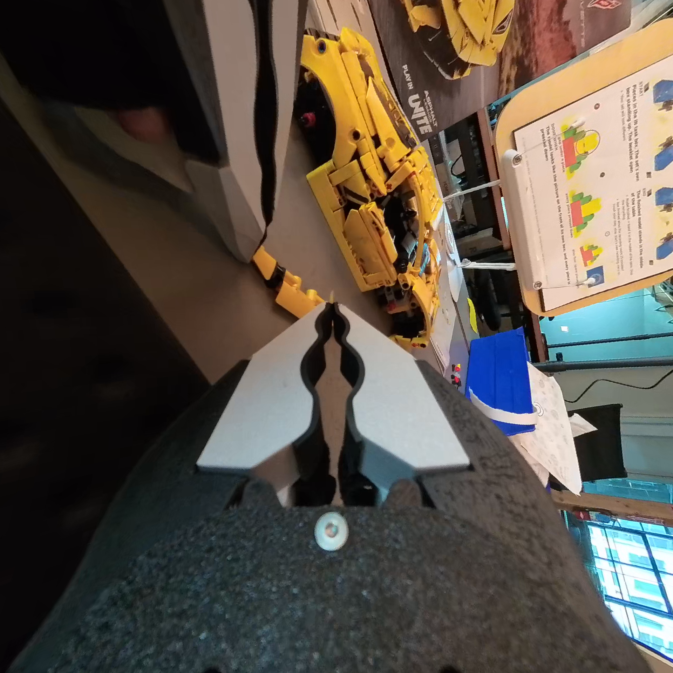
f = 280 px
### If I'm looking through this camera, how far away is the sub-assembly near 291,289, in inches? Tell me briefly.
The sub-assembly near 291,289 is at a depth of 6.5 in.

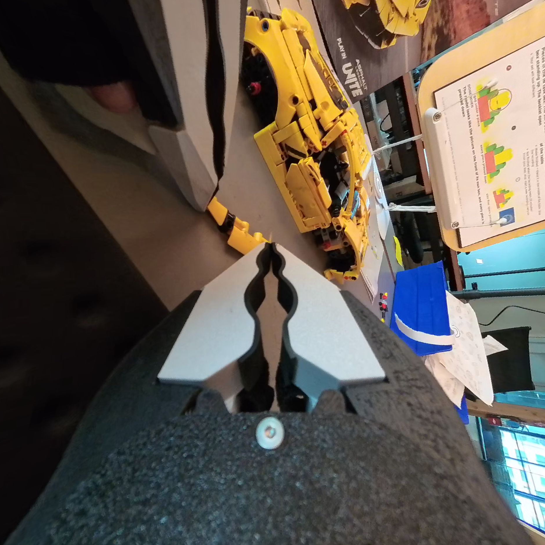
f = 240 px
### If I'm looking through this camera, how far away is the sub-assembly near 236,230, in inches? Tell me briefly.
The sub-assembly near 236,230 is at a depth of 6.3 in.

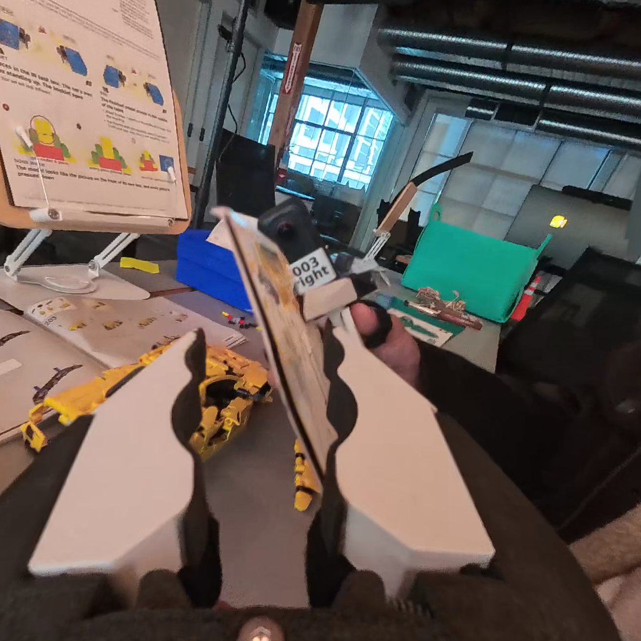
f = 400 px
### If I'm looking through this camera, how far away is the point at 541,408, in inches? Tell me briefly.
The point at 541,408 is at a depth of 17.4 in.

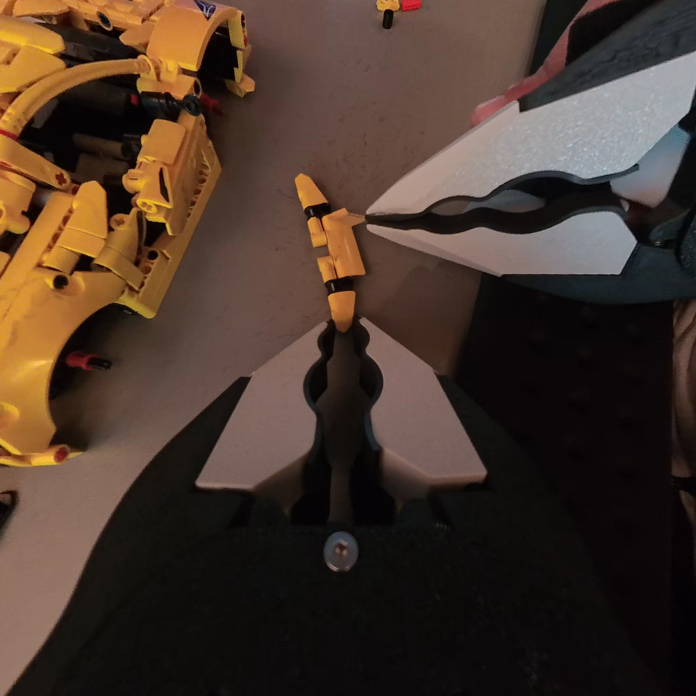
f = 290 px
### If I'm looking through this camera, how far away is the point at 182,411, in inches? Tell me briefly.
The point at 182,411 is at a depth of 5.5 in.

